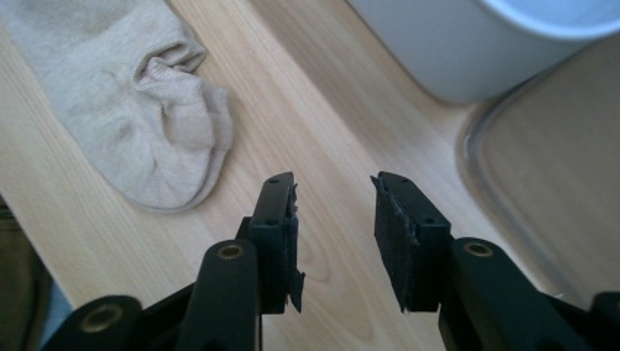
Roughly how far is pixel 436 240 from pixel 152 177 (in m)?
0.155

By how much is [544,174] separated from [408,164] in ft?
0.235

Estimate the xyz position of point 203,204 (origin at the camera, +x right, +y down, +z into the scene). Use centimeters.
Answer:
(-5.7, 1.6, 17.2)

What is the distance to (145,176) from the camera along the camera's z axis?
175mm

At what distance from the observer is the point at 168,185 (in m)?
0.174

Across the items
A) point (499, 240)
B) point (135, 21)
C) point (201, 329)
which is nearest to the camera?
point (201, 329)

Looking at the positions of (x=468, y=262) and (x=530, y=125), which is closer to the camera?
(x=468, y=262)

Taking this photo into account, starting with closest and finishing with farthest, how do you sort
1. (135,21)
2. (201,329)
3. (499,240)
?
(201,329)
(499,240)
(135,21)

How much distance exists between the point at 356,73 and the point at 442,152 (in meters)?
0.064

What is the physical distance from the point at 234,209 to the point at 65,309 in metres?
0.176

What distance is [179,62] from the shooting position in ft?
0.583

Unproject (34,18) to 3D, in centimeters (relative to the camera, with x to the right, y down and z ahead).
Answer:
(-16.4, -9.3, 18.8)

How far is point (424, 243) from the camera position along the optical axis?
0.071 m

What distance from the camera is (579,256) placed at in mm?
162

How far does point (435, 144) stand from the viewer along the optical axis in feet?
0.563

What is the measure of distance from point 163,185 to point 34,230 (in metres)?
0.075

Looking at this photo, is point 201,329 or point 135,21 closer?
point 201,329

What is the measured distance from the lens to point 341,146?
0.569 feet

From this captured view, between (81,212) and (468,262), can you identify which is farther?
(81,212)

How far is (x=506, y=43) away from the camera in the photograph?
0.105 m

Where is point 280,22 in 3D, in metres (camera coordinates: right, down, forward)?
(-0.017, -0.088, 0.183)

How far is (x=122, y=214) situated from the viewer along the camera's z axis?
173 mm

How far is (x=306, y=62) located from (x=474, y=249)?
0.466 ft
